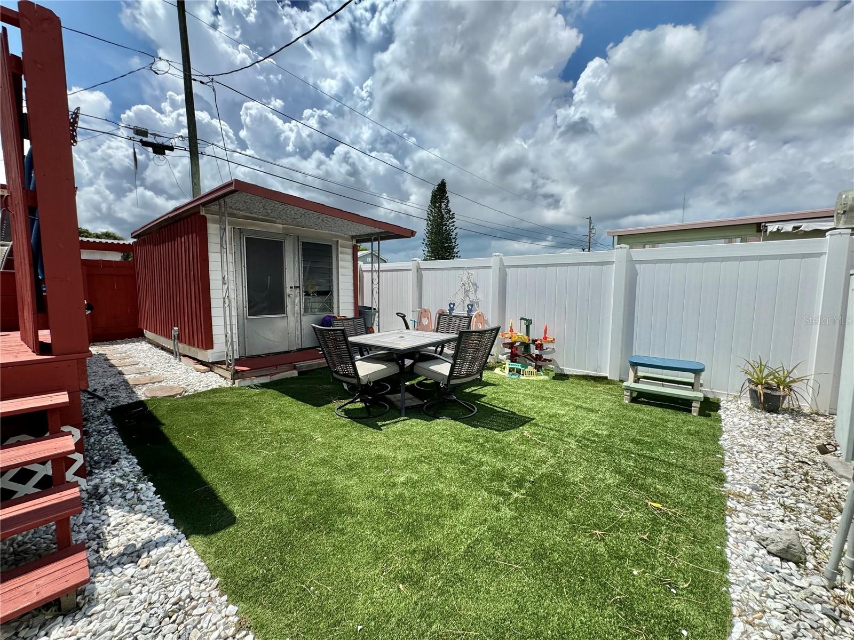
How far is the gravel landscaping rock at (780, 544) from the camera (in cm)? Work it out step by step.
Edges: (755, 538), (800, 538)
Real span ≈ 23.9 cm
Apparent span = 800 − 755 = 45 px
Focal length ≈ 330 px
Distance = focal length × real span / apparent span = 330 × 23.9 / 45 = 175.3 cm
